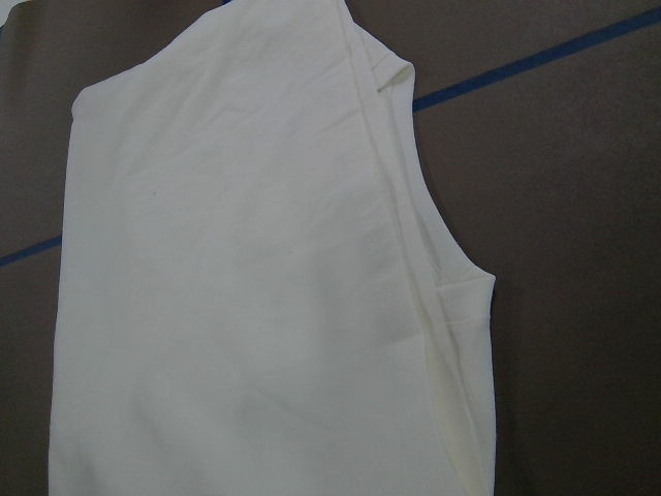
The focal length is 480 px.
Find the distance between pixel 345,31 and pixel 10,94. Report lengths in centimeters.
approximately 47.3 cm

How far does the camera sit from pixel 402,253? Report lengths in centimeters.
approximately 29.4 cm

What depth does the camera see pixel 436,361 at? Report lengths in centimeters.
approximately 26.4 cm

Tell me the distance from the viewpoint to pixel 345,31. Report lengths in centimeters.
approximately 38.4 cm

what depth is pixel 138,180 at
Report lengths in centimeters.
approximately 42.8 cm

ok so pixel 52,348 and pixel 4,50, which one is further away from the camera in this shot
pixel 4,50

What's the depth of pixel 10,94 in this frame? Report lengths in centimeters.
approximately 60.4 cm

Roughly how far is pixel 436,361 from pixel 4,50 in the actual scene? Report lengths in centimeters.
approximately 72.8 cm

